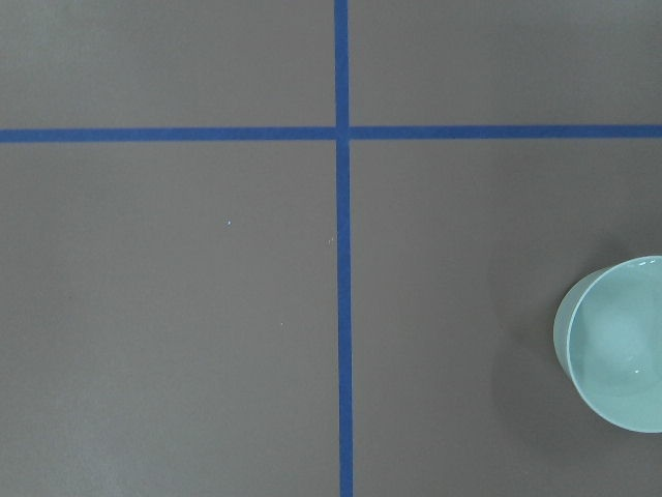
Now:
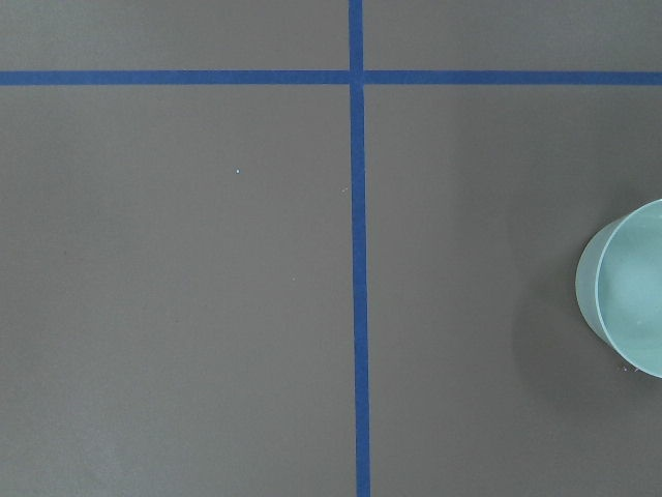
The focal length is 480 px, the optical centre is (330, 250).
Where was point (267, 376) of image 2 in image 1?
[256, 415]
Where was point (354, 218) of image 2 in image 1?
[339, 268]
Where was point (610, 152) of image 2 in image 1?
[591, 204]
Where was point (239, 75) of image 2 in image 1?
[230, 131]
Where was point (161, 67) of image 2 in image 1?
[157, 125]
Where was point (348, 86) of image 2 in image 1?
[334, 141]
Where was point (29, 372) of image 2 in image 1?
[39, 407]
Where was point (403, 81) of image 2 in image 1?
[388, 136]
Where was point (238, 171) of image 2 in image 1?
[229, 223]
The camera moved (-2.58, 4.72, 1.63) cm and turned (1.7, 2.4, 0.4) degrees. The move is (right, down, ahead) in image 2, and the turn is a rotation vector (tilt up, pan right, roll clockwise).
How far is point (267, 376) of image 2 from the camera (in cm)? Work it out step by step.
Same point in image 1: (256, 415)
Lens distortion: small
With the camera's turn undone = (256, 415) rotated by (-1.7, -2.4, -0.4) degrees = (236, 433)
Parallax in y = 433 - 376 = 57 px
Pixels from centre = 433 - 250 = 183 px
Depth = (focal length * move down - pixels from centre * move ahead) / parallax = (480 * 4.72 - 183 * 1.63) / 57 = (2265.6 - 298.29) / 57 = 1967.31 / 57 = 34.5 cm
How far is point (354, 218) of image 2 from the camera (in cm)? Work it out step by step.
Same point in image 1: (339, 268)
Lens distortion: small
With the camera's turn undone = (339, 268) rotated by (-1.7, -2.4, -0.4) degrees = (319, 282)
Parallax in y = 282 - 218 = 64 px
Pixels from centre = 282 - 250 = 32 px
Depth = (focal length * move down - pixels from centre * move ahead) / parallax = (480 * 4.72 - 32 * 1.63) / 64 = (2265.6 - 52.16) / 64 = 2213.44 / 64 = 34.6 cm
